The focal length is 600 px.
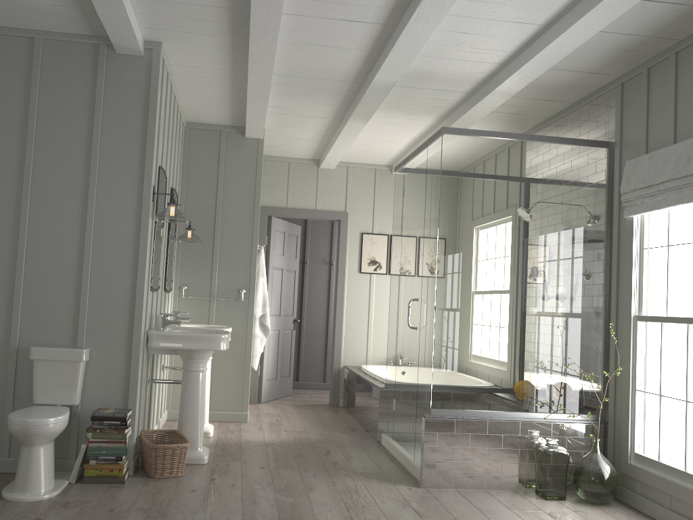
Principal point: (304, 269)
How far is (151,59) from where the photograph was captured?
12.8 feet

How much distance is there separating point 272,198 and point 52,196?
3227 mm

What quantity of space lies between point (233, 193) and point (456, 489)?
3.26 meters

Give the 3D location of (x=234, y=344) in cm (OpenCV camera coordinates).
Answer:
(-66, 71, 561)

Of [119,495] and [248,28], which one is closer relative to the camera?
[119,495]

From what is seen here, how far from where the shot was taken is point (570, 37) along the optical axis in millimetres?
3315

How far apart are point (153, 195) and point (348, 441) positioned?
2589 millimetres

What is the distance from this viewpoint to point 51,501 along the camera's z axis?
3.22 m

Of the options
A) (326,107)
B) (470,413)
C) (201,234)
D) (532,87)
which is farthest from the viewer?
(201,234)

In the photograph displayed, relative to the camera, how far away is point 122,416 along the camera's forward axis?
141 inches

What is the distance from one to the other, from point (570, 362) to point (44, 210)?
11.7ft

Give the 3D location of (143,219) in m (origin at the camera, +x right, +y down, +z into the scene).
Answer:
(-1.03, -0.32, 3.83)

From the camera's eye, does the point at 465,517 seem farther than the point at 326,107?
No

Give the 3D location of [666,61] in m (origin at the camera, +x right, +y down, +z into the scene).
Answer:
(2.19, -1.25, 3.62)

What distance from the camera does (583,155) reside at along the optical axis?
4.10 metres

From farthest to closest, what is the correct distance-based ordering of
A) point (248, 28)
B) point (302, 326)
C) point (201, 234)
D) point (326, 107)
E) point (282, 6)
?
point (302, 326)
point (201, 234)
point (326, 107)
point (248, 28)
point (282, 6)

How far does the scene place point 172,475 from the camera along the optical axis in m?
3.76

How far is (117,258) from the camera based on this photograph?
12.5ft

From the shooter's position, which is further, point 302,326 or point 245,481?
point 302,326

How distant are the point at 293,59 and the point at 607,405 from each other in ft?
10.3

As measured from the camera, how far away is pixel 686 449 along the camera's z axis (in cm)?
329

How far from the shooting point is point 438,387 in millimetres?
3904

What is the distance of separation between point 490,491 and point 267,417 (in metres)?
2.58
